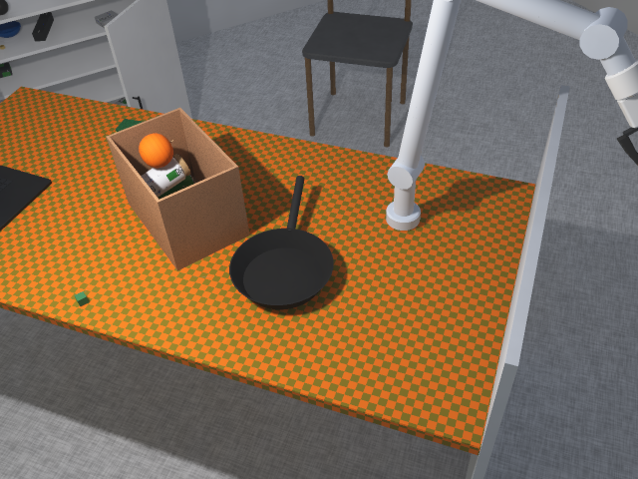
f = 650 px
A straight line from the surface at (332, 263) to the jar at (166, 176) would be 47 centimetres long.
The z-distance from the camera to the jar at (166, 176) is 160 centimetres.
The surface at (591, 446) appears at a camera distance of 203 centimetres.
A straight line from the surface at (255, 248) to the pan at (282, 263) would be 8 centimetres long.
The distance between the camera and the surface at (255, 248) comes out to 156 centimetres.
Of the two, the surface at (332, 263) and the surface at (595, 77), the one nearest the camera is the surface at (332, 263).
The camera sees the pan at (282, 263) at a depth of 155 centimetres.
